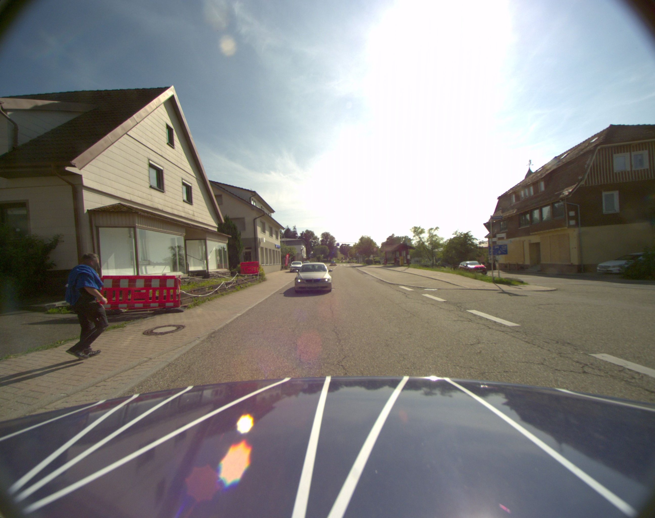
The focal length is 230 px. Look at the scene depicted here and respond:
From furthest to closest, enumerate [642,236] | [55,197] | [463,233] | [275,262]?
1. [463,233]
2. [275,262]
3. [642,236]
4. [55,197]

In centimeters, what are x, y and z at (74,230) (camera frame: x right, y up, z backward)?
(-823, 100, -745)

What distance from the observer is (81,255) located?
7.56 m

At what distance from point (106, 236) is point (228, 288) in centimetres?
530

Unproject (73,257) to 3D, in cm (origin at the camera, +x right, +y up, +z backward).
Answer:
(-842, 14, -758)

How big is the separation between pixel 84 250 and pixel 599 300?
18592mm

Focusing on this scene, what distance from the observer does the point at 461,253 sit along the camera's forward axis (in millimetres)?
44711

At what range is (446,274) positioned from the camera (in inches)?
698

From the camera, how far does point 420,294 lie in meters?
10.9

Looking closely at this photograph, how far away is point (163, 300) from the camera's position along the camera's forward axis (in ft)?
24.5

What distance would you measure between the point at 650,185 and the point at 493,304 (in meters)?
23.9

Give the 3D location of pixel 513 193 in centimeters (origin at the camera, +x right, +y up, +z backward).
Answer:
(2336, 865, -2910)

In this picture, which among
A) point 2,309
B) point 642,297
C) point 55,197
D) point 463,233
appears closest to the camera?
point 2,309

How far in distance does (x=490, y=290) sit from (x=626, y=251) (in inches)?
725

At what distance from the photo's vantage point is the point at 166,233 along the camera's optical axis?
10.1 metres

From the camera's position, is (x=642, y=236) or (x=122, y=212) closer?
(x=122, y=212)

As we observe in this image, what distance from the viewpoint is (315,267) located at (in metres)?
12.3

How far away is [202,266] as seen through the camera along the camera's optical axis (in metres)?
14.8

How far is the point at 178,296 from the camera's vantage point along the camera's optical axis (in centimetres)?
713

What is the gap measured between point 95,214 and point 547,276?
31213 millimetres

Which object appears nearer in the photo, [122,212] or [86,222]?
[86,222]

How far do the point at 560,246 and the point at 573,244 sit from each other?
148cm

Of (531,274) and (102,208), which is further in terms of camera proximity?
(531,274)
